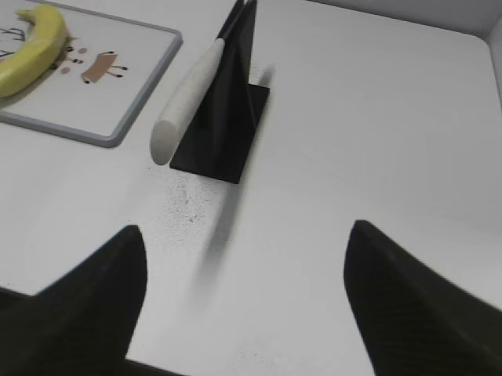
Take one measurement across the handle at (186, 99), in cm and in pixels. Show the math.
True size ≈ 2.1 cm
Edge pixels: (173, 93), (199, 106)
Size in the image = √((199 − 173)² + (106 − 93)²) = 29 px
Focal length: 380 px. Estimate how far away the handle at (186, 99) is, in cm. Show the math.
Depth = focal length × true size / size in the image = 380 × 2.1 / 29 = 27.5 cm
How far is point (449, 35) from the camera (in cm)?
59.8
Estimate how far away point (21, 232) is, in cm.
36.3
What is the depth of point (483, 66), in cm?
55.7
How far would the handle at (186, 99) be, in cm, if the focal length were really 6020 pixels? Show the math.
Depth = focal length × true size / size in the image = 6020 × 2.1 / 29 = 435.9 cm
